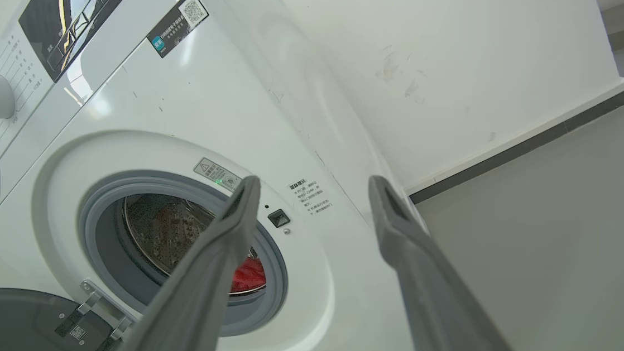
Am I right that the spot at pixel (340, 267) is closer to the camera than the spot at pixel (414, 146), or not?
yes
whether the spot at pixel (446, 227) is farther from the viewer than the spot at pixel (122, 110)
yes
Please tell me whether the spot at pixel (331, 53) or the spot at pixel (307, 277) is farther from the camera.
the spot at pixel (331, 53)
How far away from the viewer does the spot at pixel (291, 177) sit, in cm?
about 31.3 cm
